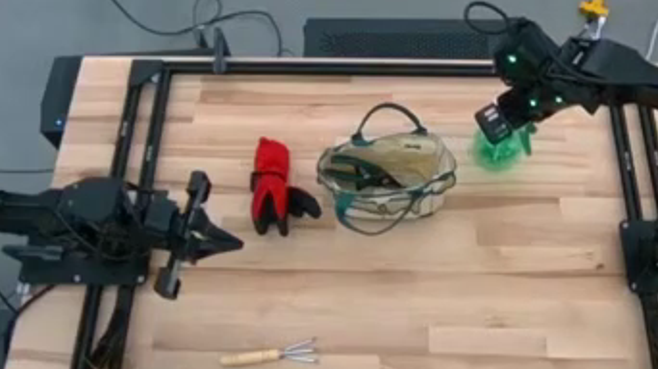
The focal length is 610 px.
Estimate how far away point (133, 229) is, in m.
0.849
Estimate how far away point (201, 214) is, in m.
0.860
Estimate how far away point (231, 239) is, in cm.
86.5
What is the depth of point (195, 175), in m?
0.877
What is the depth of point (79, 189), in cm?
79.3
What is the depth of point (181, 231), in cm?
85.8
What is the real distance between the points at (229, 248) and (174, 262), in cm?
7.8
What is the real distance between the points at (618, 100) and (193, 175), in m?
0.581
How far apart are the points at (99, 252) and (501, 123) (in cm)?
62.7
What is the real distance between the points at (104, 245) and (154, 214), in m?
0.169
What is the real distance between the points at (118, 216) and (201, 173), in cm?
12.4
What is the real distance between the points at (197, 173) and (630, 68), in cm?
59.4
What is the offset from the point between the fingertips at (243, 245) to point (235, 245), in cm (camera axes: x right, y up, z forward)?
-0.9, 0.1, -0.7
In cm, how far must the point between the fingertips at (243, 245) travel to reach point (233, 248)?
1.5
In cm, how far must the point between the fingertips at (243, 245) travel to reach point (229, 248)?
2.0
